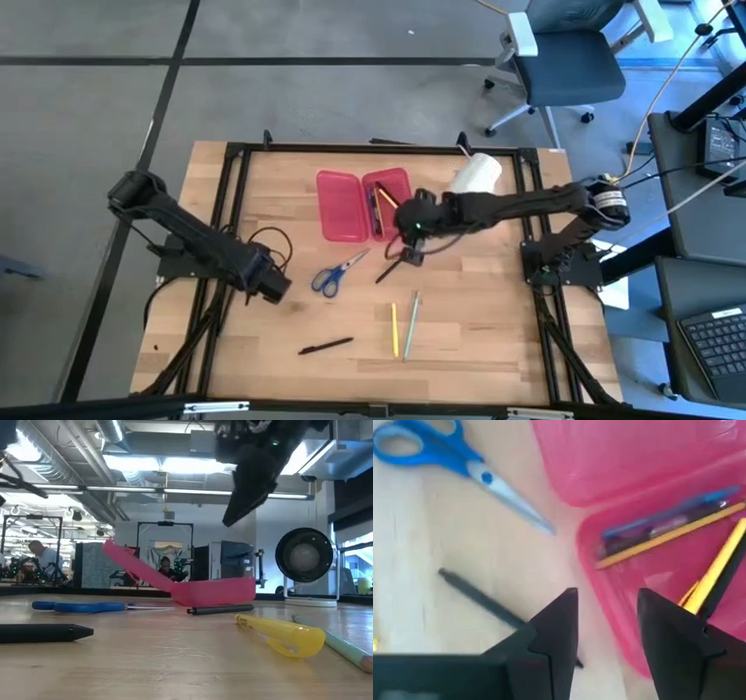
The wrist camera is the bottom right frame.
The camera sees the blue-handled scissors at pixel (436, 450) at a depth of 236 mm.
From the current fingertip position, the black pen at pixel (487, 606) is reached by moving 85 mm to the left, 55 mm down and 95 mm forward.
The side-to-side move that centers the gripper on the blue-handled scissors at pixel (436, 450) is 136 mm to the left.
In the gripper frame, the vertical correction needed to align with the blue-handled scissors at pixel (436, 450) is 63 mm up.
